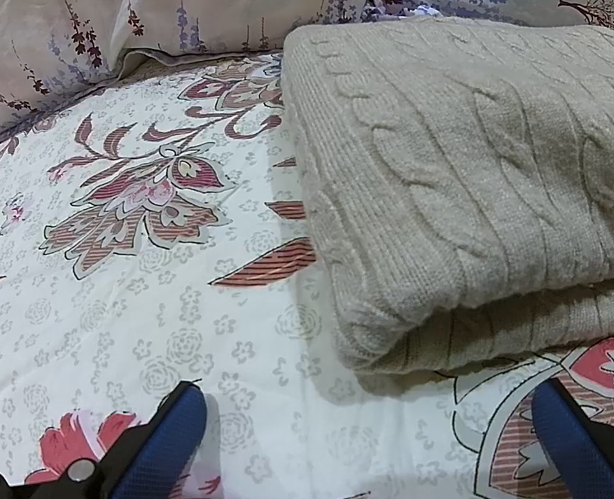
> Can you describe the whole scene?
A thick, folded beige knit with a cable pattern rests on a pale sheet printed with red and pink flowers and leaves. Behind it is more fabric with a different floral print, which looks like a pillow. Two dark blue gripper fingers reach in from the bottom of the view.
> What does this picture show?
A folded beige cable-knit item lies on a white bed covering with a floral pattern, with the tips of a gripper at the bottom edge.
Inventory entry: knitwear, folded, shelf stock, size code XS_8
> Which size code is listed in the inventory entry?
XS_8
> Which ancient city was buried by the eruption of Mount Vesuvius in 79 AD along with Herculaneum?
Pompeii
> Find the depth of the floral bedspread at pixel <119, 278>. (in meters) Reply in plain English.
Close to 0.150 m.
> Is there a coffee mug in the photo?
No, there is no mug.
